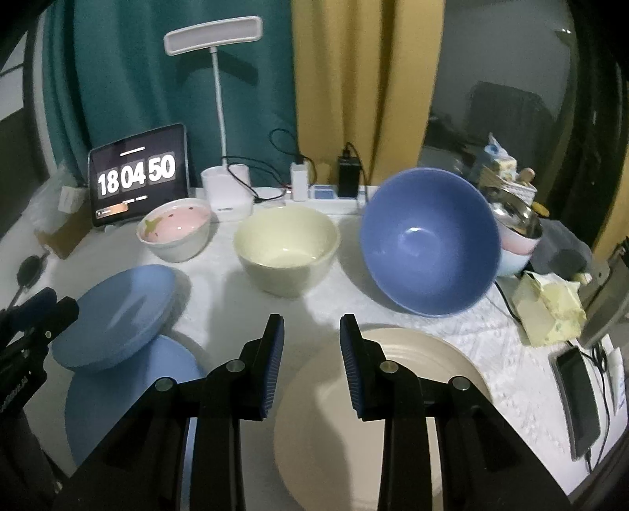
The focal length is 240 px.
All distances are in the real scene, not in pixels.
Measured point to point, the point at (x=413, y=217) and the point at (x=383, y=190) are 0.067 m apart.
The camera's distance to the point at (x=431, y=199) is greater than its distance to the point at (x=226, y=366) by 0.193 m.
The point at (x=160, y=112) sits 0.387 m from the camera.
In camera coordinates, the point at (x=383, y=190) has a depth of 0.251 m.
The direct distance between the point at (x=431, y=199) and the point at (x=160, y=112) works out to 0.554 m.
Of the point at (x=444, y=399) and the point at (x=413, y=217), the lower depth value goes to the point at (x=444, y=399).
